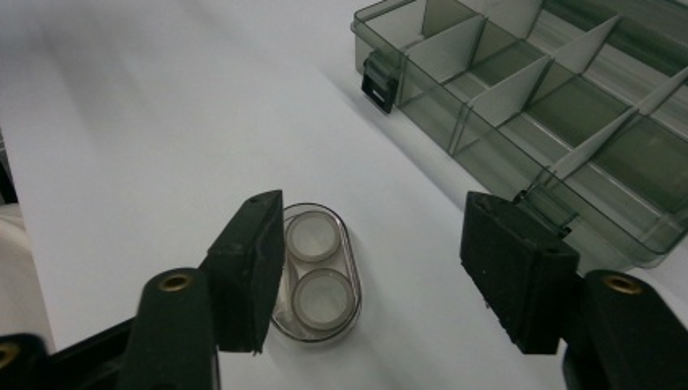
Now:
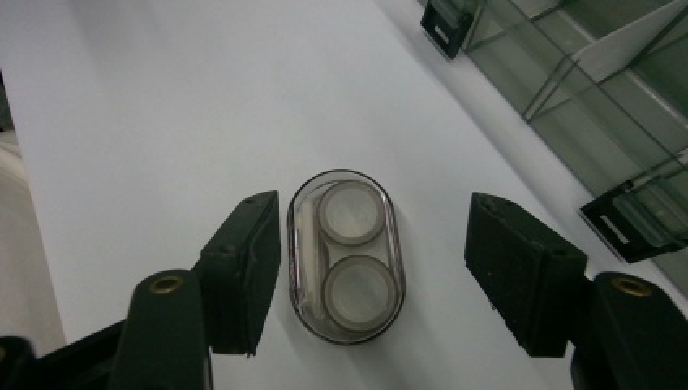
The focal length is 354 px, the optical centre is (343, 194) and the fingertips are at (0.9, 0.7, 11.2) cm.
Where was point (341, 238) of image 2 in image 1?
[305, 257]
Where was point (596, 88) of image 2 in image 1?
[495, 131]
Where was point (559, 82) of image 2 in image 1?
[464, 124]
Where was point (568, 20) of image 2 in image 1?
[474, 78]
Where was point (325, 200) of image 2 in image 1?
[291, 228]
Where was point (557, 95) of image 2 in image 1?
[467, 134]
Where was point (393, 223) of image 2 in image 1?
[347, 241]
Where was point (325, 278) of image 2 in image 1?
[294, 289]
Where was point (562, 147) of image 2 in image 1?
[480, 173]
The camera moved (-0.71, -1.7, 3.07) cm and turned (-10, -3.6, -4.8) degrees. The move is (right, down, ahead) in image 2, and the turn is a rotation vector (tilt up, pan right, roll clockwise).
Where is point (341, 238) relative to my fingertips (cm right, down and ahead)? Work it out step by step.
In image 1: (305, 257)
Lens distortion: small
Without the rotation = (305, 257) rotated by (10, 3.6, 4.8) degrees = (325, 192)
Parallax in y = 192 − 238 = -46 px
Pixels from centre = 192 − 194 = -2 px
Depth = (focal length × move down − pixels from centre × move ahead) ÷ parallax = (354 × (-1.7) − (-2) × 3.07) ÷ (-46) = (-601.8 − (-6.14)) ÷ (-46) = -595.66 ÷ (-46) = 12.9 cm
Right of the camera = (x − centre x) × depth ÷ focal length = (341 − 343) × 12.9 ÷ 354 = -0.1 cm
Down from the camera = (y − centre y) × depth ÷ focal length = (238 − 194) × 12.9 ÷ 354 = 1.6 cm
Offset = (right, down, depth) − fingertips = (-0.1, 1.6, 12.9) − (0.9, 0.7, 11.2) = (-1.0, 0.9, 1.7) cm
Between the fingers? maybe
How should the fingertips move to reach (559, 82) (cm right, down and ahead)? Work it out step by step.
In image 1: (464, 124)
Lens distortion: small
Without the rotation = (464, 124) rotated by (10, 3.6, 4.8) degrees = (505, 67)
Parallax in x = 505 − 559 = -54 px
Pixels from centre = 505 − 343 = 162 px
Depth = (focal length × move right − pixels from centre × move ahead) ÷ parallax = (354 × (-0.71) − 162 × 3.07) ÷ (-54) = (-251.34 − 497.34) ÷ (-54) = -748.68 ÷ (-54) = 13.9 cm
Right of the camera ≈ 8.6 cm
Down from the camera ≈ -4.5 cm
Offset = (right, down, depth) − fingertips = (8.6, -4.5, 13.9) − (0.9, 0.7, 11.2) = (7.7, -5.2, 2.7) cm
Between the fingers? no
